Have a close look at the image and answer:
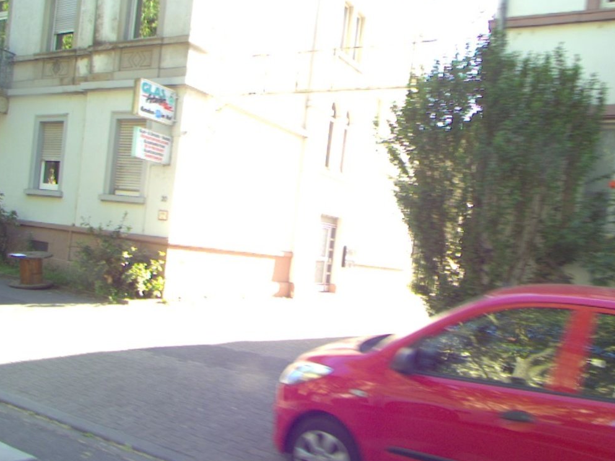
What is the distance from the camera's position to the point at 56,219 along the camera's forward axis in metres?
15.3

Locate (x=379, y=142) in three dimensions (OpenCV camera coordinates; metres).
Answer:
(1.09, -1.28, 9.46)

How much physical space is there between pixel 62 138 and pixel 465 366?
14.3 metres

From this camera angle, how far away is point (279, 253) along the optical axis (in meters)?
16.6

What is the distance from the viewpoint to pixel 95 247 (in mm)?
14246

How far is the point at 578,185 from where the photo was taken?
769 cm

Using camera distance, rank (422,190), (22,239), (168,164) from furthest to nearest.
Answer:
(22,239), (168,164), (422,190)

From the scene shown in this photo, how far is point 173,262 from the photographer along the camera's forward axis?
13.2 meters

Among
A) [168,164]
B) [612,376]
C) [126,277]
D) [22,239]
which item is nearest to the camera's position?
[612,376]

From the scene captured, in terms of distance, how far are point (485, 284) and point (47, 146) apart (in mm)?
11774

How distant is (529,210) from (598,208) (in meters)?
0.95

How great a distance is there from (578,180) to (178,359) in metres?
5.48

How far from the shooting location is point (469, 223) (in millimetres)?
8049

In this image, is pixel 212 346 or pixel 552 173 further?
pixel 212 346

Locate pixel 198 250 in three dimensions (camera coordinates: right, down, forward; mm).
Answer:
(-2494, 440, 13850)

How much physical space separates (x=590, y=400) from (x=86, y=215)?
13280mm

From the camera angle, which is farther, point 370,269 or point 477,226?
point 370,269

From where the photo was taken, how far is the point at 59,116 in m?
15.4

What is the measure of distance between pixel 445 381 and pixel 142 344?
575cm

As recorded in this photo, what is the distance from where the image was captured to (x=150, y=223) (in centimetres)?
1339

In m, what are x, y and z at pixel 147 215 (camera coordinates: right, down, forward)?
(-3.54, -0.32, 13.48)

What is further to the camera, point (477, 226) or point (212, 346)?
point (212, 346)

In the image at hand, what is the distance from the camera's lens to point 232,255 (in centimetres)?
1497
